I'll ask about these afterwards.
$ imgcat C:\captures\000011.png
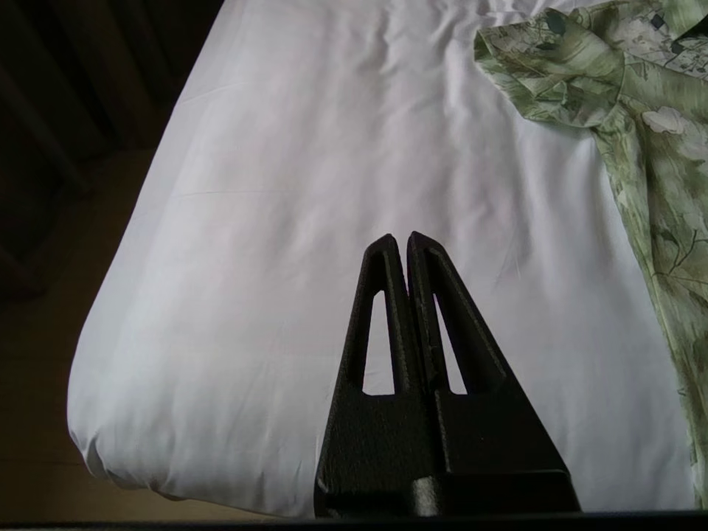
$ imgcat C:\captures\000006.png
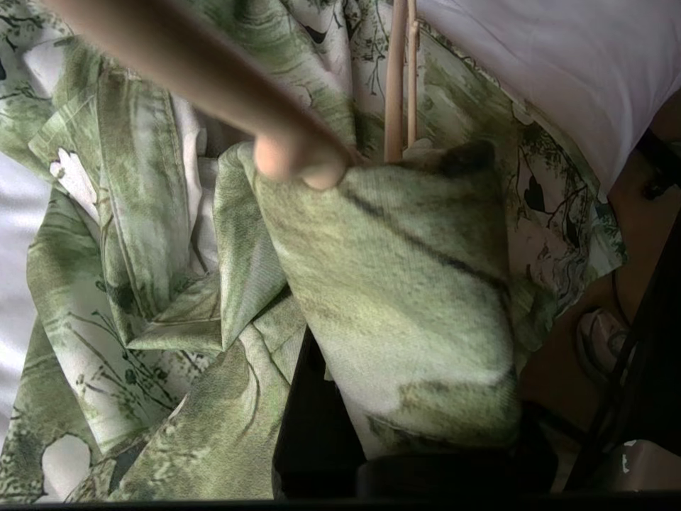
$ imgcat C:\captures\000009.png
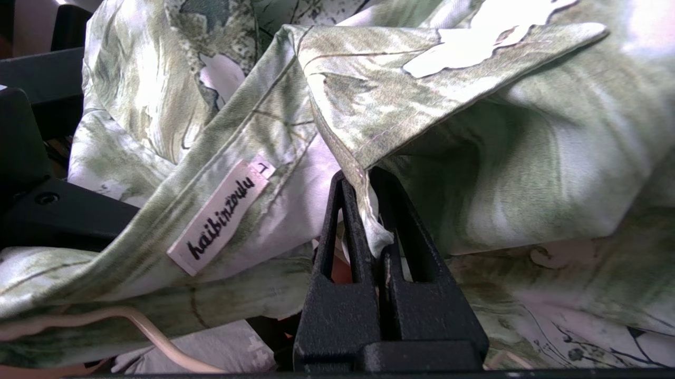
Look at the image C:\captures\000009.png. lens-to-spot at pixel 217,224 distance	0.120 m
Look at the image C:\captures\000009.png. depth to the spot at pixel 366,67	0.117 m
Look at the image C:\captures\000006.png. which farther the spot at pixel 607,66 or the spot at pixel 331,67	The spot at pixel 607,66
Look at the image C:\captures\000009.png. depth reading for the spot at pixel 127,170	0.161 m
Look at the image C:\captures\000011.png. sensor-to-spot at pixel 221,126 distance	0.449 m
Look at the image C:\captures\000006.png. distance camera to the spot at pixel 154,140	0.159 m
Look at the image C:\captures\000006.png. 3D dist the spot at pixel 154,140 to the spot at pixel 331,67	0.158 m
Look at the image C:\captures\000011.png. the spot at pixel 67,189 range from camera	1.247 m
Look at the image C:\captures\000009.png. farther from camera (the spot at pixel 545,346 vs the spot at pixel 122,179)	The spot at pixel 545,346
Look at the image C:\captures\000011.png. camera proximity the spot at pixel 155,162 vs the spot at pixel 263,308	The spot at pixel 263,308
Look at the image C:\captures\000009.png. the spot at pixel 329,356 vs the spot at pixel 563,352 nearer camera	The spot at pixel 329,356
